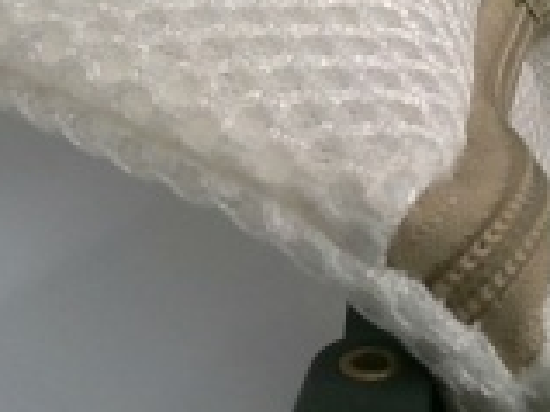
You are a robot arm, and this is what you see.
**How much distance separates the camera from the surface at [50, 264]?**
The surface at [50, 264] sits about 11.6 centimeters away.

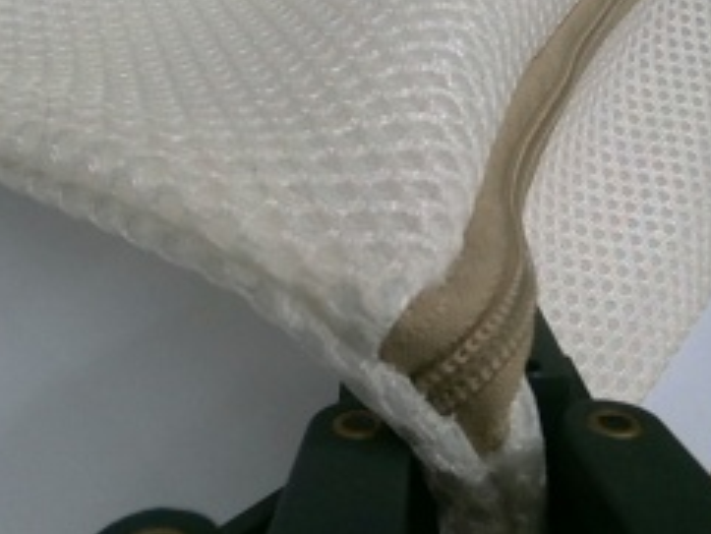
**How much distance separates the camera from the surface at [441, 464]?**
The surface at [441, 464] sits about 7.0 centimeters away.

